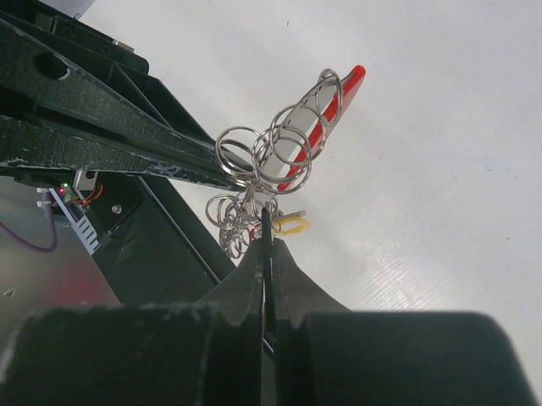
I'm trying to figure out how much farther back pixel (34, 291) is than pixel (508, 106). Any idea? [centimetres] 13.2 centimeters.
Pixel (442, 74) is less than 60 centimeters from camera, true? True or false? True.
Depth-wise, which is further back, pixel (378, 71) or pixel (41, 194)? Pixel (41, 194).
